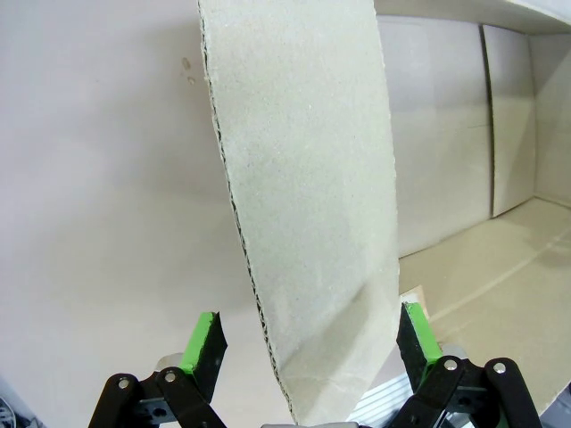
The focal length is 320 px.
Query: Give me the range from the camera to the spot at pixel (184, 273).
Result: roughly 27.0 cm
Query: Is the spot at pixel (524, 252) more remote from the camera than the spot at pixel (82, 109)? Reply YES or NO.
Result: YES
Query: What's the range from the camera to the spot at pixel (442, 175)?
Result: roughly 31.9 cm
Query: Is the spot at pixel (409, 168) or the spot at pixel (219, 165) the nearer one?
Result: the spot at pixel (219, 165)
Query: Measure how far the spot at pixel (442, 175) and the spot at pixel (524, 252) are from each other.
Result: roughly 12.5 cm
